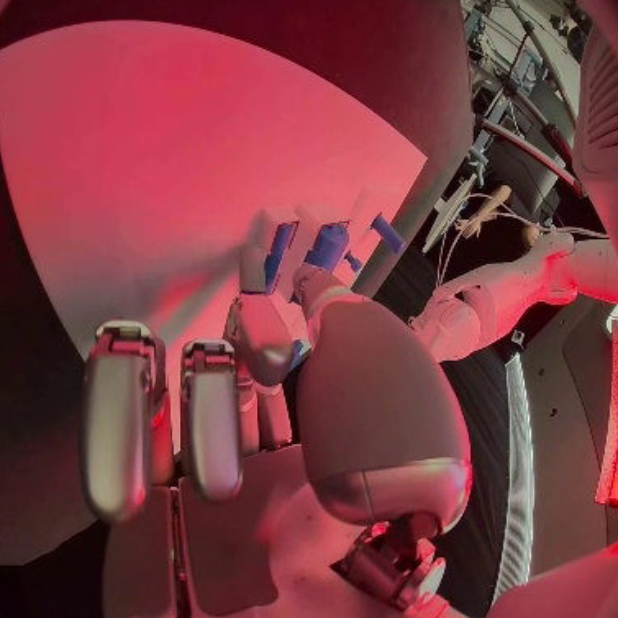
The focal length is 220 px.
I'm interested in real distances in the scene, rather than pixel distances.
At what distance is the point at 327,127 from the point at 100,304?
5.55 inches

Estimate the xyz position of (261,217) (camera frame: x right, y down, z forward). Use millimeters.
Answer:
(-28, -44, 124)

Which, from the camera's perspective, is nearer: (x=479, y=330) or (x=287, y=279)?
(x=287, y=279)

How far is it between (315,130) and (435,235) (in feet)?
6.15

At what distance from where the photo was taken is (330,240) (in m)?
0.15

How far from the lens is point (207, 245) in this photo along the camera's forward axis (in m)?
0.11

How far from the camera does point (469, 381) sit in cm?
162.6

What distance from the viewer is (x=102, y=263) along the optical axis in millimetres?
64

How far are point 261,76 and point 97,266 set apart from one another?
0.299 ft

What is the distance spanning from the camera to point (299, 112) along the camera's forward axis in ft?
0.31

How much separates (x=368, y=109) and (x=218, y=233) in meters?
0.12

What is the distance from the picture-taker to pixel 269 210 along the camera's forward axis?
12.4 centimetres

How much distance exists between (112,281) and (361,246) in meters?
0.27

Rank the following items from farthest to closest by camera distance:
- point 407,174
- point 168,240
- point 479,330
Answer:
1. point 479,330
2. point 407,174
3. point 168,240

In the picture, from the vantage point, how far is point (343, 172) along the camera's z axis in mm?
158

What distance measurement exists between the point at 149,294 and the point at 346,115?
0.14 metres

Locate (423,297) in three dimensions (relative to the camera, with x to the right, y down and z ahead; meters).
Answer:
(1.011, -0.086, 1.810)

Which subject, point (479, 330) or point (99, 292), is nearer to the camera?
point (99, 292)

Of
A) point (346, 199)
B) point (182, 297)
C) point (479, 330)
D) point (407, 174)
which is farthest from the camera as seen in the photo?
point (479, 330)

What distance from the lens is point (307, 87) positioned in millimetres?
89

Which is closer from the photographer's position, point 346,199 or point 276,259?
point 276,259

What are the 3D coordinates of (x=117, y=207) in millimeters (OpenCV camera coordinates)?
(-69, -31, 59)

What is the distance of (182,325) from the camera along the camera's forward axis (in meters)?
0.13
